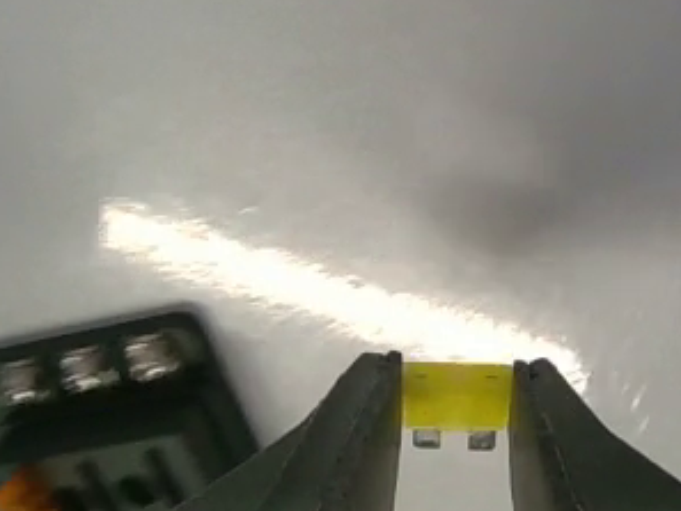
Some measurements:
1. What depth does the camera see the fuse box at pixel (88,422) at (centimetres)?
18.8 centimetres
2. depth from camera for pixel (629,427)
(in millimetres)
178 millimetres
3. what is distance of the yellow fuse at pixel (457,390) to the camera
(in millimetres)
142 millimetres
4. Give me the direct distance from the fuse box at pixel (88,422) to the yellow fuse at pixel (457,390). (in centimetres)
8.4 centimetres
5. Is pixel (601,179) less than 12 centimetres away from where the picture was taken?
No
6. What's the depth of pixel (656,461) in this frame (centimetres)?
18.1 centimetres
